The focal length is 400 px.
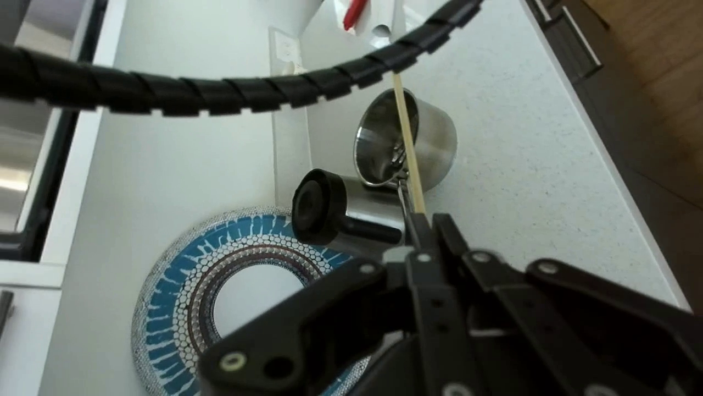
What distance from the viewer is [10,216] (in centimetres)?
34.7

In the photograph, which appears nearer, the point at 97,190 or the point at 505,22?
the point at 505,22

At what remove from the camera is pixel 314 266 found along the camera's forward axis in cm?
76.9

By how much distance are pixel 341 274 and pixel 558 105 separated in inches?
20.61

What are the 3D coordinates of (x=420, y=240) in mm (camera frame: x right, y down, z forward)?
(24, 15, 146)

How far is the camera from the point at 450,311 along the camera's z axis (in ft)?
0.316

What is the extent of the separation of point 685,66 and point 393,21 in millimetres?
841

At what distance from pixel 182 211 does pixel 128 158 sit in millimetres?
153

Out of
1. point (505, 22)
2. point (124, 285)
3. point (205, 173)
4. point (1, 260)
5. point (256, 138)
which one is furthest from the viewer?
point (256, 138)

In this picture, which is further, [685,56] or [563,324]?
[685,56]

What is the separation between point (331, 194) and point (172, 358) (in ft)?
1.196

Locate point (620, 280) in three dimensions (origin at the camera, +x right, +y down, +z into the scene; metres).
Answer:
(0.293, 0.089, 0.443)

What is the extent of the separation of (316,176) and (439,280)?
0.565 metres

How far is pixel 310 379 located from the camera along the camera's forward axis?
0.317 ft

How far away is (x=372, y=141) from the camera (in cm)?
74.6

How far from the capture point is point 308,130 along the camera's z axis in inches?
44.46

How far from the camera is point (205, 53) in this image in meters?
1.121

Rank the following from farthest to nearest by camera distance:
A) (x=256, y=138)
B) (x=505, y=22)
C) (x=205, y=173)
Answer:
(x=256, y=138), (x=205, y=173), (x=505, y=22)

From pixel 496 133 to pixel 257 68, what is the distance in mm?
844

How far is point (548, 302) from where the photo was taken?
100mm

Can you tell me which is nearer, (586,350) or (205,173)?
(586,350)

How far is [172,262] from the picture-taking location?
72.8 cm

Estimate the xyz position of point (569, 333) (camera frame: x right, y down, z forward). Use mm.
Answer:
(47, 29, 88)
